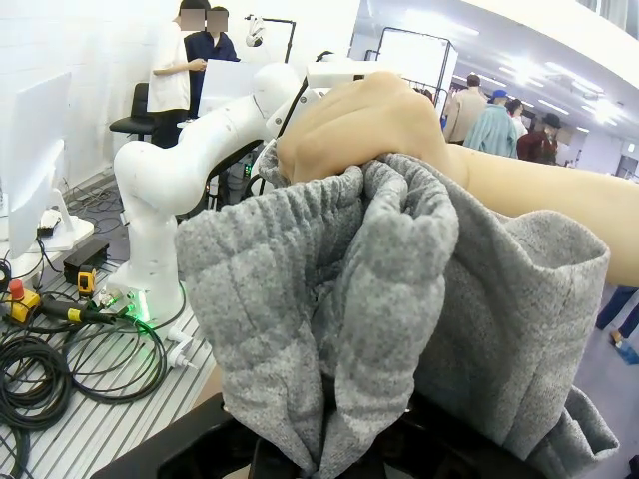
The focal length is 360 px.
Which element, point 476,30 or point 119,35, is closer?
point 119,35

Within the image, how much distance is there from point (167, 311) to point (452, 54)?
4.313m

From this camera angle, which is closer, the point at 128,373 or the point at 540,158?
the point at 128,373

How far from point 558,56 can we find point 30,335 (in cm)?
519.9

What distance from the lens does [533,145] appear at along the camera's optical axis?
10.457ft

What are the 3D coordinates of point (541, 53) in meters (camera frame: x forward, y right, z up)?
(3.534, 2.847, 2.489)

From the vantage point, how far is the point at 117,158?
650 millimetres

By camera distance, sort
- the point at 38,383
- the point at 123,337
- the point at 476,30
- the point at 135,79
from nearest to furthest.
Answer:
the point at 38,383 < the point at 123,337 < the point at 135,79 < the point at 476,30

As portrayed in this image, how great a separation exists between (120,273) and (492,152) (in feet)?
11.697

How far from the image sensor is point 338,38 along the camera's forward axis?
11.302 feet

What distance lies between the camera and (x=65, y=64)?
2004 millimetres

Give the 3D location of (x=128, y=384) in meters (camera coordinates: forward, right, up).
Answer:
(0.606, -0.376, -0.270)

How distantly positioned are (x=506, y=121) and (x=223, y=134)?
136.82 inches

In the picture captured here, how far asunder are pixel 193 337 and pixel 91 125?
9.105 feet

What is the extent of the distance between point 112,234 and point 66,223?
5.009 ft

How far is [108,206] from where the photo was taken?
103.26 inches

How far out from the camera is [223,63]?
1.817m

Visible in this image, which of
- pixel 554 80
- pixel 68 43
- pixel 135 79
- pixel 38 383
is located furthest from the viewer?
pixel 554 80

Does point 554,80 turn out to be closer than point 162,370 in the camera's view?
No

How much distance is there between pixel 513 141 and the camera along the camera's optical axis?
10.836ft

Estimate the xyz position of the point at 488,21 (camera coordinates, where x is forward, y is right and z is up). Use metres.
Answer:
(3.297, 1.968, 2.630)

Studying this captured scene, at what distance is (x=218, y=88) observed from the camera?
1873 millimetres

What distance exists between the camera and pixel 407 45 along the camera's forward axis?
4085 millimetres
